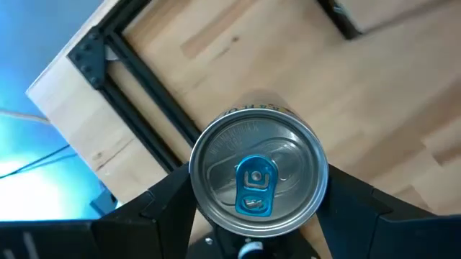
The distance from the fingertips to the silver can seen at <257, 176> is 0.028 m.
